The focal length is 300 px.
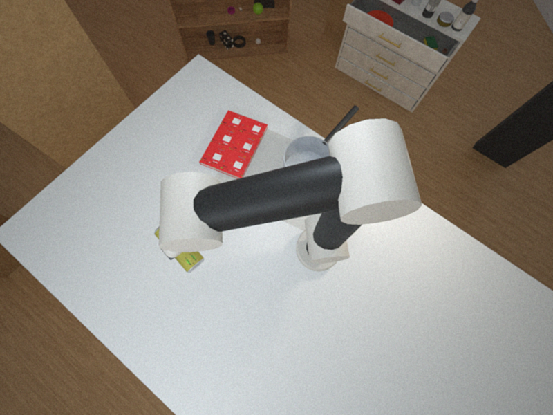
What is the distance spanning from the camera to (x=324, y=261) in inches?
32.14

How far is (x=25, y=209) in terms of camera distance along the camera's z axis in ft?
3.226

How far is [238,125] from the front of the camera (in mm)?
1094

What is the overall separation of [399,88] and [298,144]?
1525mm

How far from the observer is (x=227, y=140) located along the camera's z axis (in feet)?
3.516

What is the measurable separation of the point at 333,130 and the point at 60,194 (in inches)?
37.44

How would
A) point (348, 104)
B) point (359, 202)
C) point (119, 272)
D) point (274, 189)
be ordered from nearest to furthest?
point (359, 202) < point (274, 189) < point (119, 272) < point (348, 104)

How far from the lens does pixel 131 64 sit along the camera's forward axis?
2.327 m

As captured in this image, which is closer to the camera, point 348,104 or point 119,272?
point 119,272

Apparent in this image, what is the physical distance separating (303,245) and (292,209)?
1.673 feet

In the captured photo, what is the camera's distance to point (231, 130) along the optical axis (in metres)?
1.086

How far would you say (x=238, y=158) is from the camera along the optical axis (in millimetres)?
1049

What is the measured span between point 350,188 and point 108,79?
1920 mm

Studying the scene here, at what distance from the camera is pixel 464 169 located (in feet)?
6.933

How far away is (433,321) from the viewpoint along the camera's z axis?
90.7 cm

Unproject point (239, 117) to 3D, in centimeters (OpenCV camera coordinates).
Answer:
(-13.8, -33.4, 110.5)

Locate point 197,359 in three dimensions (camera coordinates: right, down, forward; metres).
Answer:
(-0.228, 0.438, 0.854)

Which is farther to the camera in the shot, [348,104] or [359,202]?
[348,104]

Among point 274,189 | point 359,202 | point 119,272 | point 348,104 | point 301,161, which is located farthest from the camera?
point 348,104

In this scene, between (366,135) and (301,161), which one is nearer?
(366,135)

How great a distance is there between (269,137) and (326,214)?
1.970ft

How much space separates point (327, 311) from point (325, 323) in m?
0.035

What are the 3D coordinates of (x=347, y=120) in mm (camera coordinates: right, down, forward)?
(241, -295, 1005)
